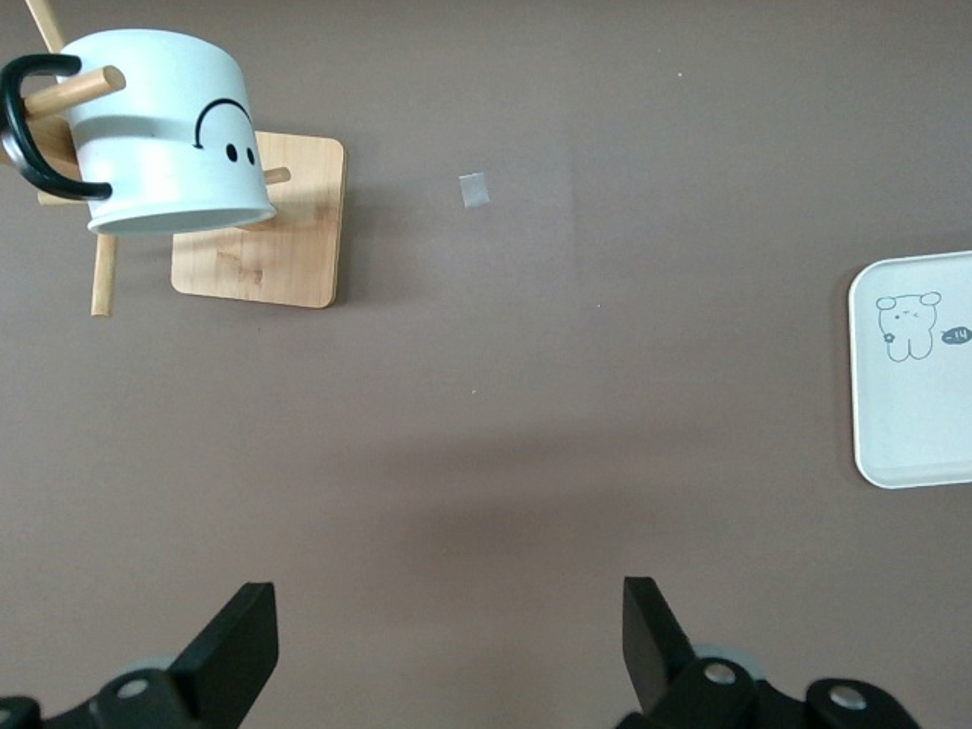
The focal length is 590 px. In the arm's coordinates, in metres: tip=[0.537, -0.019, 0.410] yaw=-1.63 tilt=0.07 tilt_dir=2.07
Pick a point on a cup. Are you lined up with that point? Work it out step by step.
Cup: pixel (167, 145)
Spot straight below the gripper: (505, 381)
Offset right in the picture ≈ -0.154 m
Offset up in the picture ≈ 0.160 m
Picture right, in the arm's axes = (cos(yaw), sin(yaw)) = (cos(-1.63), sin(-1.63)) = (-0.059, -0.998)
Picture up, in the arm's axes = (-sin(yaw), cos(yaw)) = (0.998, -0.059)
Move = offset right · picture right + offset up · picture up = -0.154 · (-0.059, -0.998) + 0.160 · (0.998, -0.059) = (0.169, 0.144) m
Target = tip + move = (0.537, -0.019) + (0.169, 0.144) = (0.706, 0.125) m
Distance to move = √(0.169² + 0.144²) = 0.222 m
Lined up (within 0.02 m)? 0.222 ≥ 0.02, so no
